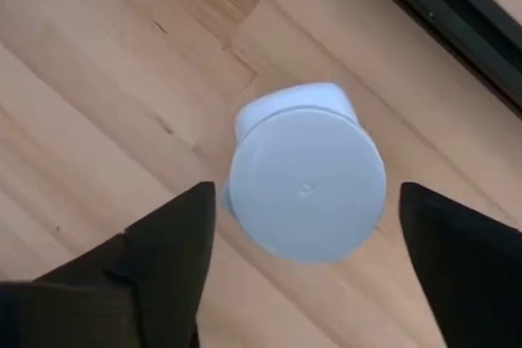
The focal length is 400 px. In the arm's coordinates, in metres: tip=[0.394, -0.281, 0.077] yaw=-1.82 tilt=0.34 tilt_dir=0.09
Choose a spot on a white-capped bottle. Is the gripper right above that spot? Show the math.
White-capped bottle: at (305, 184)
Going straight down, the gripper lands at: (313, 195)
Gap right in the image ≈ -0.002 m
Gap up in the image ≈ 0.005 m
Image right, in the arm's axes = (cos(yaw), sin(yaw)) = (cos(-1.82), sin(-1.82)) = (-0.247, -0.969)
Image up, in the arm's axes = (-sin(yaw), cos(yaw)) = (0.969, -0.247)
Move = gap right × image right + gap up × image up = -0.002 × (-0.247, -0.969) + 0.005 × (0.969, -0.247) = (0.005, 0.001) m
New position = tip + move = (0.394, -0.281) + (0.005, 0.001) = (0.399, -0.280) m
Length of the move = √(0.005² + 0.001²) = 0.005 m
Lined up (within 0.02 m)? 0.005 < 0.02, so yes
